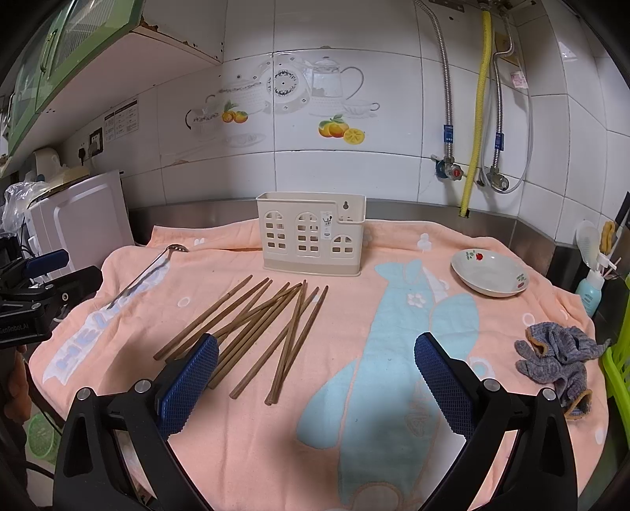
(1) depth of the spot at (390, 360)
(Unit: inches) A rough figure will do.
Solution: 11 inches
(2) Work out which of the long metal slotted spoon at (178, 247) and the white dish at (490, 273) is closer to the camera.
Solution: the white dish
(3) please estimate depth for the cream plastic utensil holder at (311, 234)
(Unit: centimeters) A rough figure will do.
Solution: 42 centimeters
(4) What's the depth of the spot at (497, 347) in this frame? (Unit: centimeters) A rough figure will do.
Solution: 26 centimeters
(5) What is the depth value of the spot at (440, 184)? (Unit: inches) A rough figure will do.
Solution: 19 inches
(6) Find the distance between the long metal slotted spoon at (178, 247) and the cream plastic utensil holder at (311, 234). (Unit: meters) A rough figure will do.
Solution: 0.32 meters
